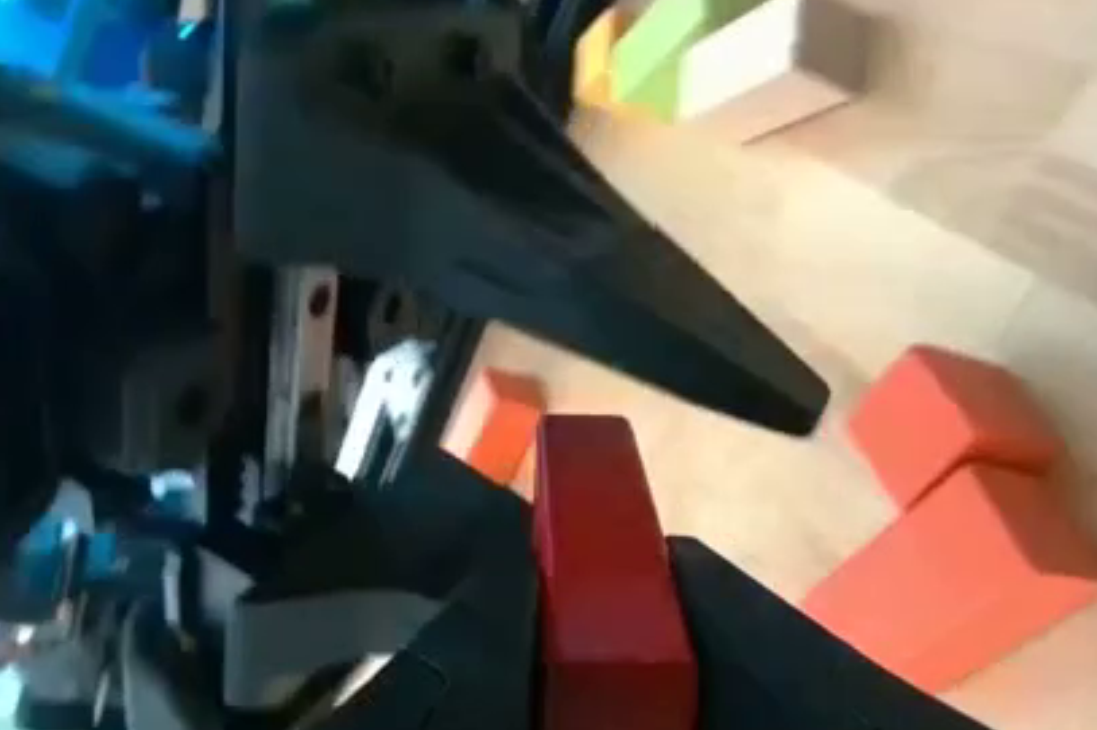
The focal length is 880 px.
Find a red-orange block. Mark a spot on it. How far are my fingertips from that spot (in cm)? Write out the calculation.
Where the fingertips would meet: at (613, 575), depth ~ 11.0 cm
Red-orange block: at (985, 567), depth ~ 18.3 cm
Ahead = object depth - fingertip depth = 18.3 - 11.0 = 7.3 cm
Right of the fingertips ~ 8.5 cm
Down from the fingertips ~ 1.1 cm
Distance = sqrt(ahead**2 + right**2 + down**2) = sqrt(7.3**2 + 8.5**2 + 1.1**2) = 11.3 cm
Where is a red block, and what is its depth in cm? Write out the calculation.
Position in the image: (947, 413)
Edges: (880, 477), (1017, 382)
Size in pixels = sqrt((1017 - 880)**2 + (477 - 382)**2) = 167 px
Actual size ~ 4.0 cm
Depth = focal length * actual size / size in pixels = 880 * 4.0 / 167 = 21.1 cm
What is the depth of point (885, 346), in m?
0.25
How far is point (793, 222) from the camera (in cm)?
29.7
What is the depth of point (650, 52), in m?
0.34
